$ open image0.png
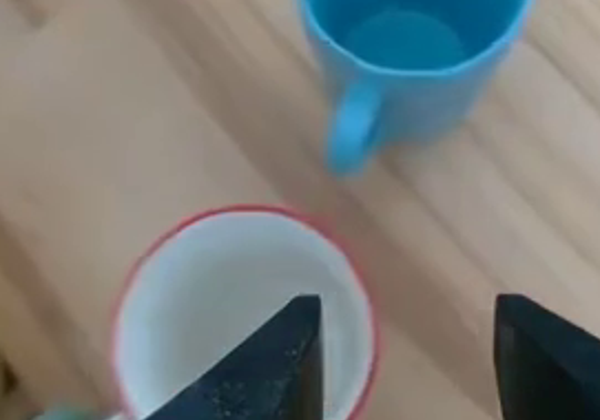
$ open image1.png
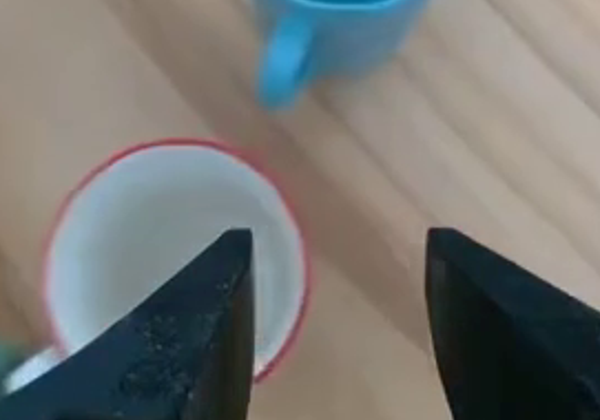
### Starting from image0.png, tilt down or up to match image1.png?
down

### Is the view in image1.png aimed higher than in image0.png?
no

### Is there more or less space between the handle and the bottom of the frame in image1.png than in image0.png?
more

